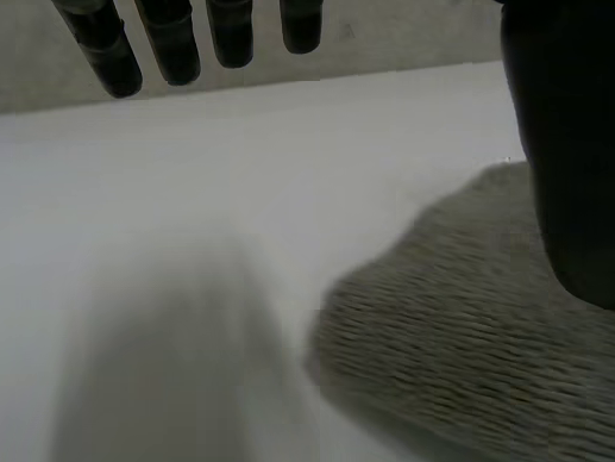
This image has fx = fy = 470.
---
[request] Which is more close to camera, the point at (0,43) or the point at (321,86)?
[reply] The point at (0,43)
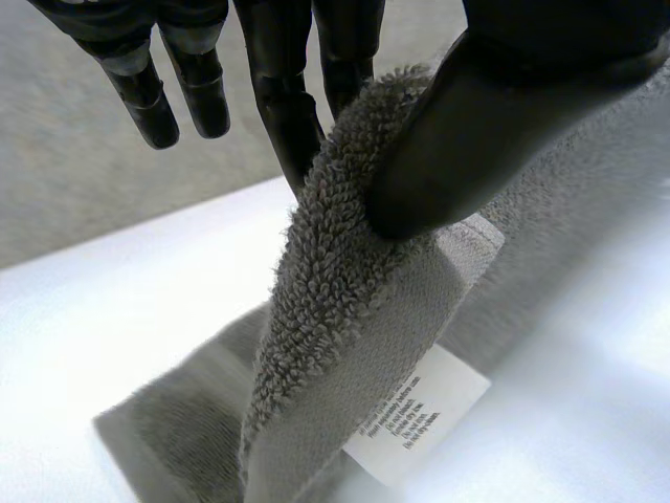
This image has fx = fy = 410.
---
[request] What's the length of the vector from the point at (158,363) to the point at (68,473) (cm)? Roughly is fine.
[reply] 10 cm
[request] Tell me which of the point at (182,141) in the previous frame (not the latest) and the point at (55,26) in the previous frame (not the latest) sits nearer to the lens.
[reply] The point at (182,141) in the previous frame (not the latest)
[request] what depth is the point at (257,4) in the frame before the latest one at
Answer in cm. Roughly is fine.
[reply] 66 cm
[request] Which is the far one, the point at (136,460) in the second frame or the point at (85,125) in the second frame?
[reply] The point at (85,125) in the second frame
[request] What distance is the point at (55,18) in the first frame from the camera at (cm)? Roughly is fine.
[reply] 58 cm
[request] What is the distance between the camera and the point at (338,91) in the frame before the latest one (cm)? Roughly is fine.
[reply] 67 cm
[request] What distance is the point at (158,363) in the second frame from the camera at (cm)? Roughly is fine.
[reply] 35 cm
